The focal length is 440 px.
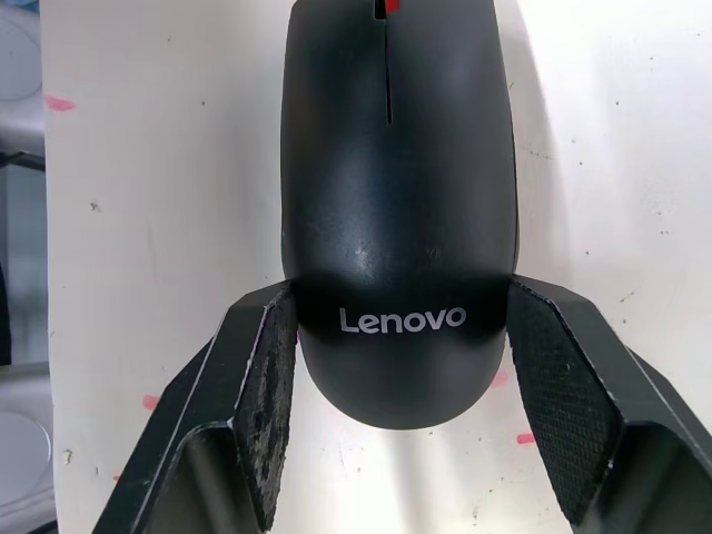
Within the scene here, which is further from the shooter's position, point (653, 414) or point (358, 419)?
point (358, 419)

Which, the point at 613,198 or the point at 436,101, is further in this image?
the point at 613,198

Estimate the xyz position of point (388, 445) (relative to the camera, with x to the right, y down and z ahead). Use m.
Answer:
(0.008, 0.049, 0.117)

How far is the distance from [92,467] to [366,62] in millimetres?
127

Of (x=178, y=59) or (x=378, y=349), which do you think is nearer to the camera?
(x=378, y=349)

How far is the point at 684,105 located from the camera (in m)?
0.121

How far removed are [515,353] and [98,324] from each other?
0.111 m

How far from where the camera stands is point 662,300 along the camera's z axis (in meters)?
0.116

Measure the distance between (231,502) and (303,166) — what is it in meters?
0.066

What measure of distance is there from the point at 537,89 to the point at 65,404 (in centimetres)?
16.0

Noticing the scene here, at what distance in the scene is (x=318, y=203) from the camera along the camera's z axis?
9.3 cm

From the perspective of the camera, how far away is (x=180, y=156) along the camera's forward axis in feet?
0.412

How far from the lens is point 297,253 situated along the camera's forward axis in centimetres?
9.6

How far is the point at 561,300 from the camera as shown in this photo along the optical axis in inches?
2.94

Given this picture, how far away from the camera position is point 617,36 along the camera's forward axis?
12.3cm

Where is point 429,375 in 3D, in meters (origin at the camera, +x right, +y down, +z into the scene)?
(0.015, 0.023, 0.089)

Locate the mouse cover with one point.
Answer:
(394, 211)

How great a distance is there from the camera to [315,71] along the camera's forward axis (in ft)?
0.318
